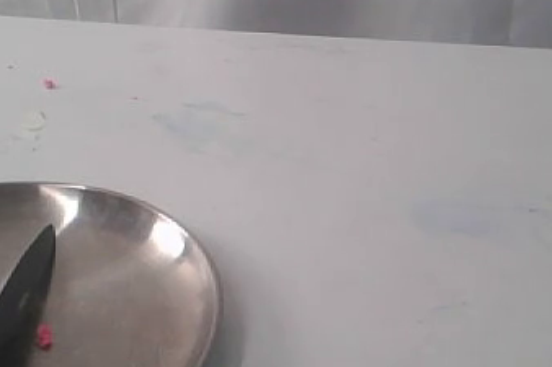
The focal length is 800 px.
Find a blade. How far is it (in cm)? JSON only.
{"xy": [18, 302], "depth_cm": 41.4}
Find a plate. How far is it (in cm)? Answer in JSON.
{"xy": [131, 310], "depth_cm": 41.8}
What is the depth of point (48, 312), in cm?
42.3
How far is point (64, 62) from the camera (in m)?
0.76
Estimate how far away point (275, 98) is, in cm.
65.7
